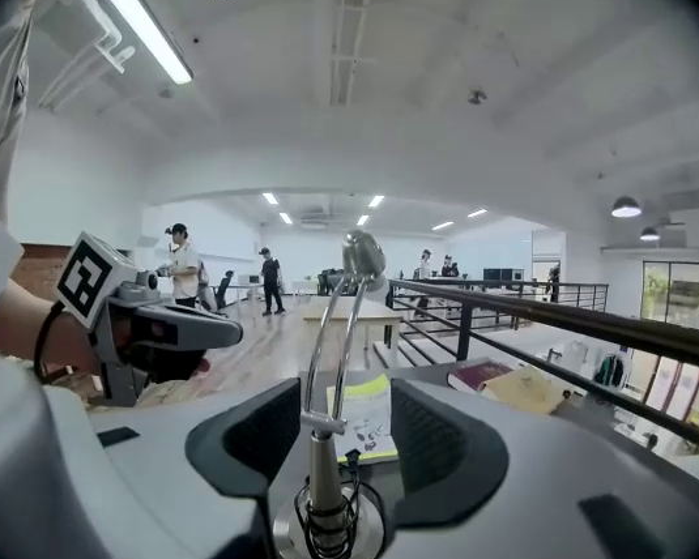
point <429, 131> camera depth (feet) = 7.8
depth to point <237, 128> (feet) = 7.0
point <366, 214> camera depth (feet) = 17.3
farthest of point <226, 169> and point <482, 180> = point <482, 180>
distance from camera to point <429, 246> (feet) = 18.1
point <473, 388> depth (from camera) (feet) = 1.6
